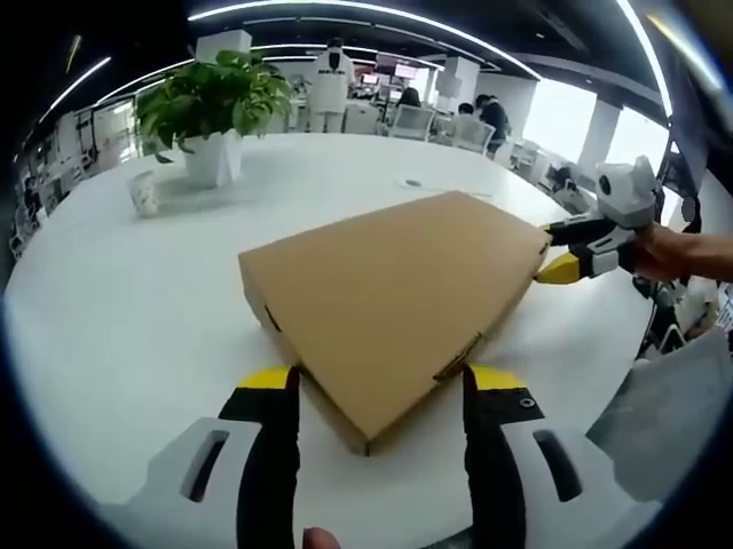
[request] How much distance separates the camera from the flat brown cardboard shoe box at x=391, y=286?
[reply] 5.6 inches.
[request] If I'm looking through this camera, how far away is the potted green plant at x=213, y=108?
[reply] 11.9 inches.
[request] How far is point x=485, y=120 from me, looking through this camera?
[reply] 98.9 inches.
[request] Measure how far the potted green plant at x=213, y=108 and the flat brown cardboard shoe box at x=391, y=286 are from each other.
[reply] 18.3 inches.
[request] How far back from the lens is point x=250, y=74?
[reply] 13.1 inches.
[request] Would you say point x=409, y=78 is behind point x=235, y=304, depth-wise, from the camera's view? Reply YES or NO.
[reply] YES.
